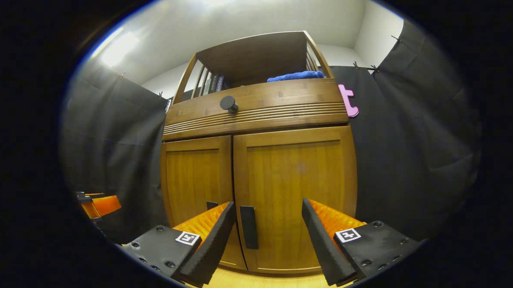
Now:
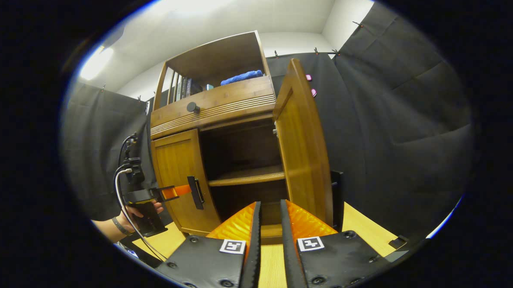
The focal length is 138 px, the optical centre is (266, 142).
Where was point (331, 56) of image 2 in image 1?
[370, 72]
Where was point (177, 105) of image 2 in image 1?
[205, 100]
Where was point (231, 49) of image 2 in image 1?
[275, 48]
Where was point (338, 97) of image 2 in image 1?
[379, 116]
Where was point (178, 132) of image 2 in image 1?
[202, 137]
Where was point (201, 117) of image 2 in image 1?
[238, 119]
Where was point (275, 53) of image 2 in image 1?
hidden
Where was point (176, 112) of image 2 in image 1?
[202, 109]
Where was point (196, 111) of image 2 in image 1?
[232, 111]
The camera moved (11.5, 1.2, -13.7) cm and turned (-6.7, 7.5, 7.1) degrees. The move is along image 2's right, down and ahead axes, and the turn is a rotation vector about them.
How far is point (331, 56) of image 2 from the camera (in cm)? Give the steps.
Same point in image 1: (370, 72)
Lens distortion: too large to triangulate
Depth by eye ≈ 100.1 cm
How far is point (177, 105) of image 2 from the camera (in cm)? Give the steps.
Same point in image 1: (205, 100)
Lens distortion: too large to triangulate
Depth by eye ≈ 48.4 cm
